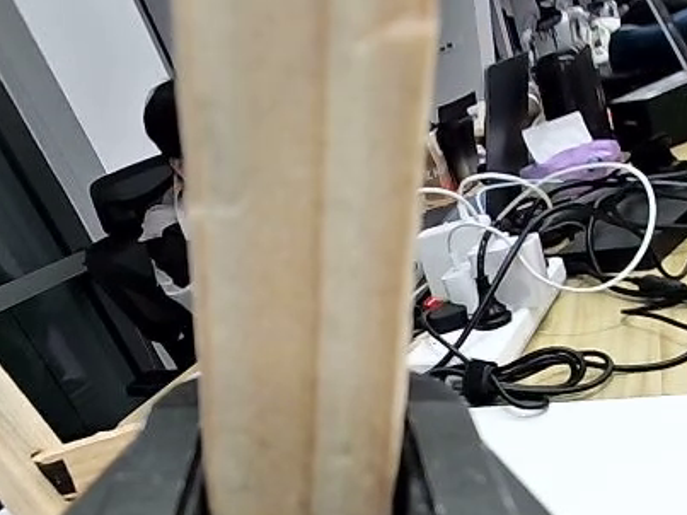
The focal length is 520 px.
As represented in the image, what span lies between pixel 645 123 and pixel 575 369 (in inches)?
29.80

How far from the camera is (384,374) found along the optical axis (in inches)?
2.37

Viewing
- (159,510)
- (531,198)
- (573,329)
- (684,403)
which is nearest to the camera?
(159,510)

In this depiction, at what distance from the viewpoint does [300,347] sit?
59 mm

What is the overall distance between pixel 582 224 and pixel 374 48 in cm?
62.5

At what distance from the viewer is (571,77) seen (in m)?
0.999

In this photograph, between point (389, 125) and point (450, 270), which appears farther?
point (450, 270)

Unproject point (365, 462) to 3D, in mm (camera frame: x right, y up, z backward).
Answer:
(3, -25, -60)

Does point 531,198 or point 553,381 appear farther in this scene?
point 531,198

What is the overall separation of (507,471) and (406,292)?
1.04 inches

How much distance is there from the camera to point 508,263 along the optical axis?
1.513 ft

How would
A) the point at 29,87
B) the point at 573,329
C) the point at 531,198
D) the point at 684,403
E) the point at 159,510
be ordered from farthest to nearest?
the point at 29,87 > the point at 531,198 > the point at 573,329 > the point at 684,403 > the point at 159,510

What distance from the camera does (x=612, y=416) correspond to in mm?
333

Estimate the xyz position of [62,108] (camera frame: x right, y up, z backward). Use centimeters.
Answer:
(-83.4, 43.6, -157.4)

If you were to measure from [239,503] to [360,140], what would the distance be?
45 millimetres

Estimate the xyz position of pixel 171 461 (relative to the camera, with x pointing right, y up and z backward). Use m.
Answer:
(-0.022, -0.026, -0.062)

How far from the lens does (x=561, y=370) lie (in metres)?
0.405

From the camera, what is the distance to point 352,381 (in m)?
0.059

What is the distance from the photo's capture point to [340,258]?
59 millimetres

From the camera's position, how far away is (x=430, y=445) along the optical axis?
65 millimetres

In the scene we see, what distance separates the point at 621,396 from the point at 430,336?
0.179 m

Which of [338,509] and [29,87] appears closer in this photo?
[338,509]
